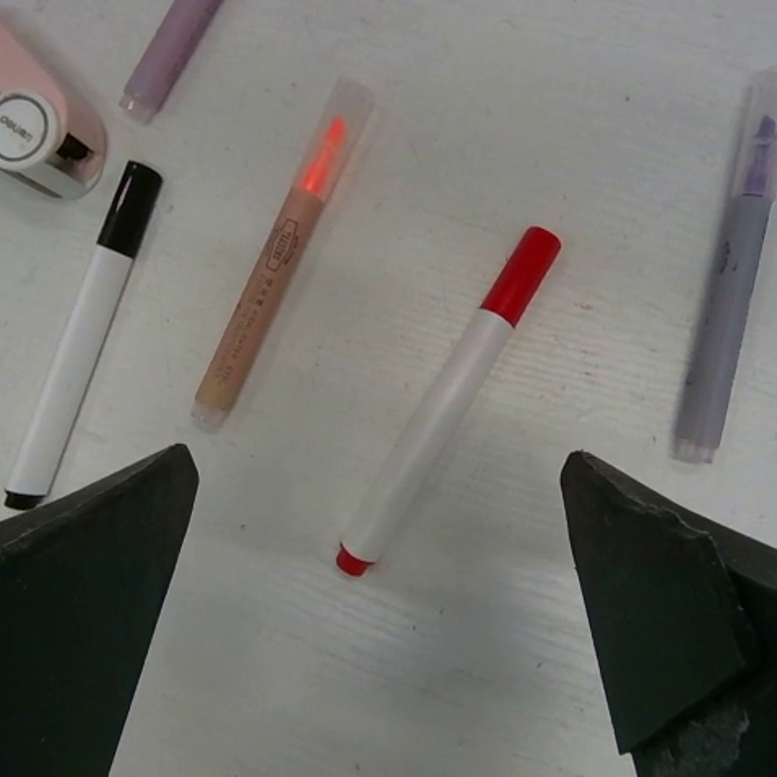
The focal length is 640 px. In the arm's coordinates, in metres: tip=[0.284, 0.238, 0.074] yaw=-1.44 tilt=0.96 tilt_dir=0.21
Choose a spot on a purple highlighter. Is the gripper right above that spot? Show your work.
Purple highlighter: at (729, 265)
Going straight down, the gripper lands at: (403, 460)
Error right in the image ~ 0.098 m
Error up in the image ~ 0.059 m
Image right, in the arm's axes = (cos(yaw), sin(yaw)) = (cos(-1.44), sin(-1.44)) = (0.130, -0.991)
Image up, in the arm's axes = (-sin(yaw), cos(yaw)) = (0.991, 0.130)
Move = error right * image right + error up * image up = 0.098 * (0.130, -0.991) + 0.059 * (0.991, 0.130) = (0.071, -0.089) m
New position = tip + move = (0.284, 0.238) + (0.071, -0.089) = (0.355, 0.149) m
Length of the move = sqrt(0.071**2 + (-0.089)**2) = 0.114 m
Lined up (within 0.02 m)? 0.114 >= 0.02, so no
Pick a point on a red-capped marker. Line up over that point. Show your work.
Red-capped marker: at (444, 405)
Going straight down, the gripper lands at: (403, 460)
Error right in the image ~ 0.013 m
Error up in the image ~ 0.017 m
Image right, in the arm's axes = (cos(yaw), sin(yaw)) = (cos(-1.44), sin(-1.44)) = (0.130, -0.991)
Image up, in the arm's axes = (-sin(yaw), cos(yaw)) = (0.991, 0.130)
Move = error right * image right + error up * image up = 0.013 * (0.130, -0.991) + 0.017 * (0.991, 0.130) = (0.019, -0.011) m
New position = tip + move = (0.284, 0.238) + (0.019, -0.011) = (0.303, 0.227) m
Length of the move = sqrt(0.019**2 + (-0.011)**2) = 0.022 m
Lined up already (within 0.02 m)? 0.022 >= 0.02, so no
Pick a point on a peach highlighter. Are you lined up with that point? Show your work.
Peach highlighter: at (282, 259)
Going straight down, the gripper lands at: (403, 460)
Error right in the image ~ -0.038 m
Error up in the image ~ 0.064 m
Image right, in the arm's axes = (cos(yaw), sin(yaw)) = (cos(-1.44), sin(-1.44)) = (0.130, -0.991)
Image up, in the arm's axes = (-sin(yaw), cos(yaw)) = (0.991, 0.130)
Move = error right * image right + error up * image up = -0.038 * (0.130, -0.991) + 0.064 * (0.991, 0.130) = (0.058, 0.046) m
New position = tip + move = (0.284, 0.238) + (0.058, 0.046) = (0.342, 0.284) m
Length of the move = sqrt(0.058**2 + 0.046**2) = 0.074 m
Lined up (within 0.02 m)? 0.074 >= 0.02, so no
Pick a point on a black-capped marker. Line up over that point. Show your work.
Black-capped marker: at (86, 330)
Going straight down, the gripper lands at: (403, 460)
Error right in the image ~ -0.105 m
Error up in the image ~ 0.042 m
Image right, in the arm's axes = (cos(yaw), sin(yaw)) = (cos(-1.44), sin(-1.44)) = (0.130, -0.991)
Image up, in the arm's axes = (-sin(yaw), cos(yaw)) = (0.991, 0.130)
Move = error right * image right + error up * image up = -0.105 * (0.130, -0.991) + 0.042 * (0.991, 0.130) = (0.028, 0.110) m
New position = tip + move = (0.284, 0.238) + (0.028, 0.110) = (0.312, 0.348) m
Length of the move = sqrt(0.028**2 + 0.110**2) = 0.114 m
Lined up already (within 0.02 m)? 0.114 >= 0.02, so no
